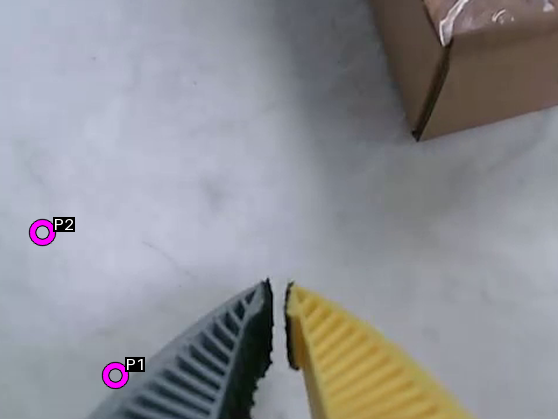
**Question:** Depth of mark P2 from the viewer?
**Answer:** Close to 18.4 centimeters.

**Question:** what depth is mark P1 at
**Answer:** Roughly 16.8 centimeters.

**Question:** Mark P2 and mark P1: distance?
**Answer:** Estimated: 5.5 centimeters.

